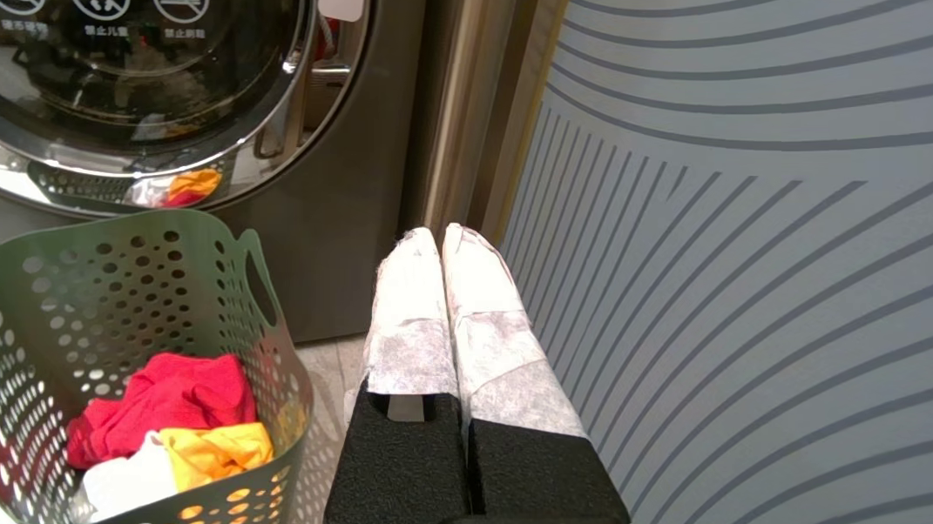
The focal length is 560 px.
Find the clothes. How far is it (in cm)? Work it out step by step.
Position in the image: (170, 418)
Opposite edges: (67, 427), (245, 376)
Apparent size = √((245 - 67)² + (427 - 376)²) = 185 px
Physical size ≈ 23.7 cm
Depth = focal length × physical size / apparent size = 560 × 23.7 / 185 = 71.7 cm
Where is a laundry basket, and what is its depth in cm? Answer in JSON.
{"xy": [7, 317], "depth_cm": 62.8}
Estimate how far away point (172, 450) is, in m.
0.63
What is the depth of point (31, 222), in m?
0.68
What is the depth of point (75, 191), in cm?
66.0
